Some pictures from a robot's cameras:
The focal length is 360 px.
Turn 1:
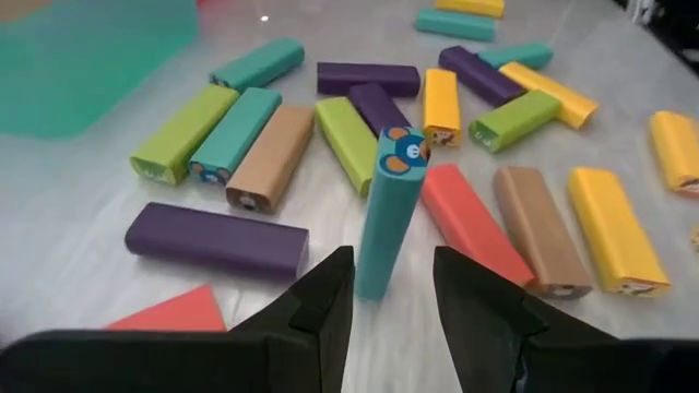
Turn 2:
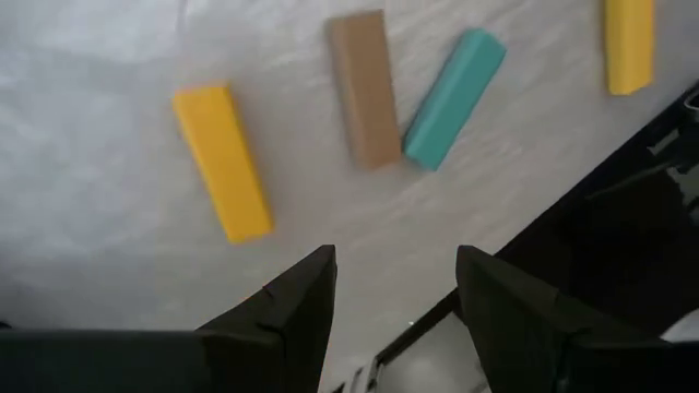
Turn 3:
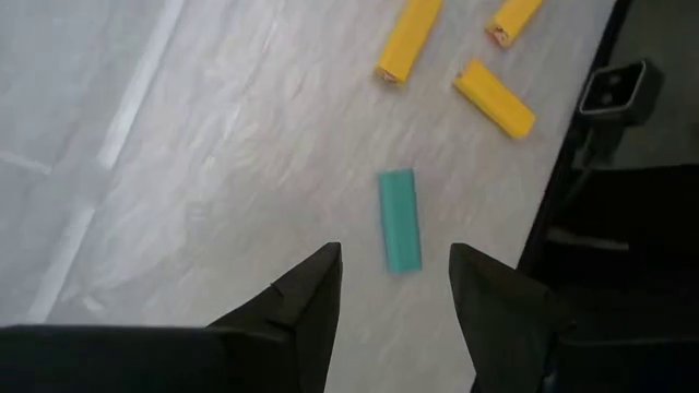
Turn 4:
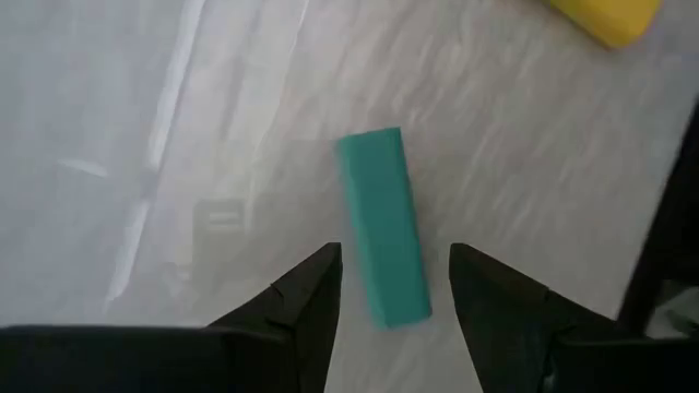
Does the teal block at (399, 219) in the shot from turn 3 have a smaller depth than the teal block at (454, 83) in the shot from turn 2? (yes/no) No
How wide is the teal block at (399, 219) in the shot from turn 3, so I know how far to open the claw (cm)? ~3 centimetres
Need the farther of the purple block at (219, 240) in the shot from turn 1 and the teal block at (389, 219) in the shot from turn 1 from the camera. The purple block
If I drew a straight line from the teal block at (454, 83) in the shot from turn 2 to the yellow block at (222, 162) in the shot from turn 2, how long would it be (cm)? ~12 centimetres
